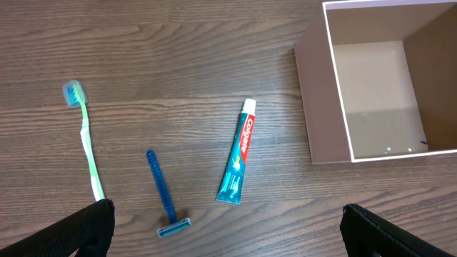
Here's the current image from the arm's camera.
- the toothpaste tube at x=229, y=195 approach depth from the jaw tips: 172 mm.
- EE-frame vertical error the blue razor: Down 170 mm.
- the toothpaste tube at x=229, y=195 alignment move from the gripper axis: Right 1 mm, down 146 mm.
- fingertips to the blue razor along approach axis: 141 mm.
